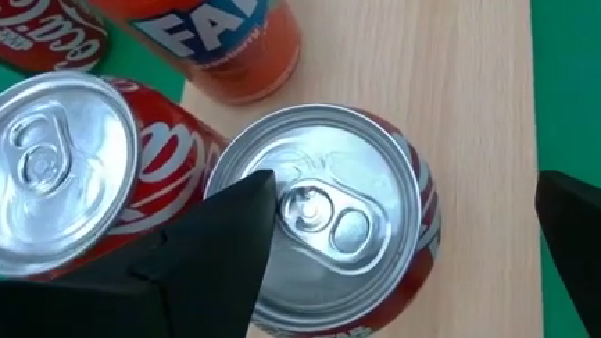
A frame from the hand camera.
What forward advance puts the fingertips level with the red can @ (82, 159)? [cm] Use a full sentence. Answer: In the pointing direction, the distance still to close between the jaws and the red can @ (82, 159) is 1.1 cm.
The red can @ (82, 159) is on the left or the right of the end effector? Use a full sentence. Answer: To center on the red can @ (82, 159), the arm must translate left.
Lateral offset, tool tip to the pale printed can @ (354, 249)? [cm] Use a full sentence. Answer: I need to move sideways to line up with the pale printed can @ (354, 249), and the move is 1.3 cm to the left.
